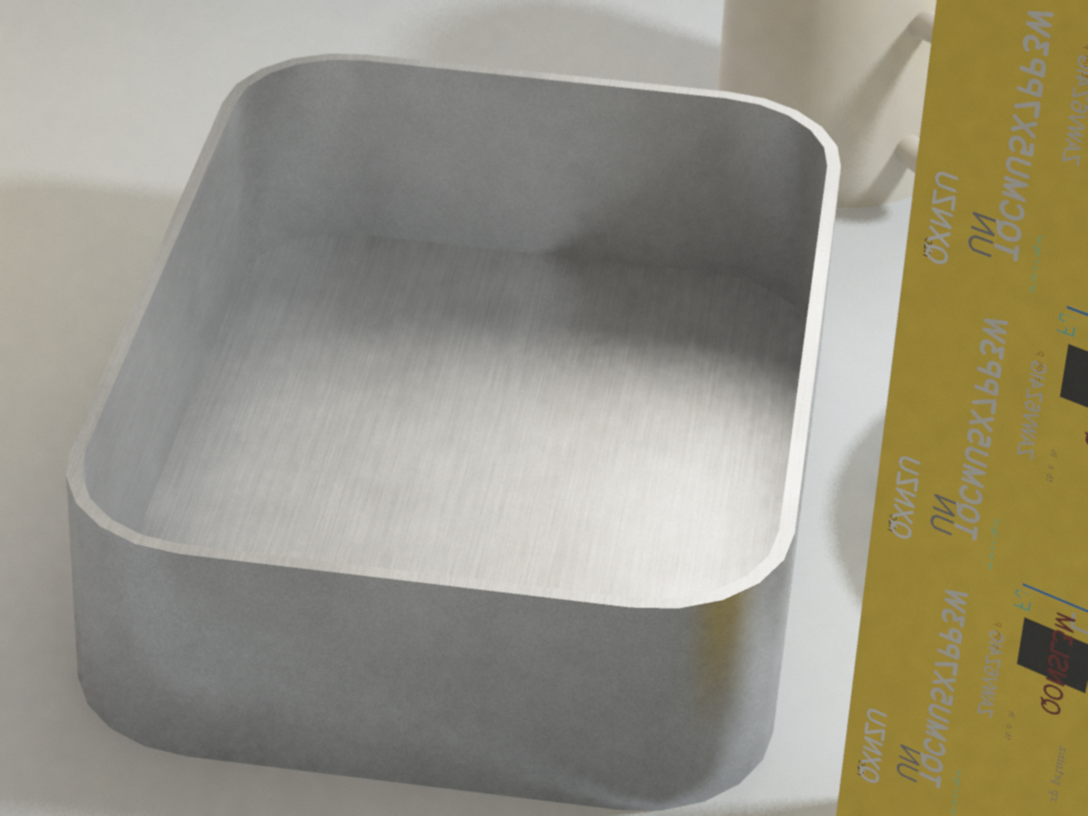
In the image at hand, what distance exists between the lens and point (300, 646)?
0.856 meters

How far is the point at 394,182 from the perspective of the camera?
108.0 cm

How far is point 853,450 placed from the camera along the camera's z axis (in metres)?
1.010

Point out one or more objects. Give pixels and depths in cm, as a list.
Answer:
- bin [462,422]: 100.9 cm

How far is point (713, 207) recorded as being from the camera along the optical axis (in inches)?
42.07

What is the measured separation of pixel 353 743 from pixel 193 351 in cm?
18.2

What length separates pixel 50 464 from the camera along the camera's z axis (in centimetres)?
98.8

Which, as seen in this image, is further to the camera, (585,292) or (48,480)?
(585,292)

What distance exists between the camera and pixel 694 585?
948 millimetres

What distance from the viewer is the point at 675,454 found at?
1.000 metres

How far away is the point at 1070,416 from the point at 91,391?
39.2cm

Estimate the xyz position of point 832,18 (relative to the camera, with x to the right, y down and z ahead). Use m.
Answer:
(0.096, -0.130, 1.083)

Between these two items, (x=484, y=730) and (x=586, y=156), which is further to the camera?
(x=586, y=156)

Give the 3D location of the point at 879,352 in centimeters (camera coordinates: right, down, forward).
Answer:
(10.9, -1.8, 105.5)

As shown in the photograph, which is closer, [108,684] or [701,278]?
[108,684]

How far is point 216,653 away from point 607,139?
0.893ft

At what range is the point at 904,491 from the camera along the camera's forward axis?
764 mm

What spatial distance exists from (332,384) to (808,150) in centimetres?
16.8
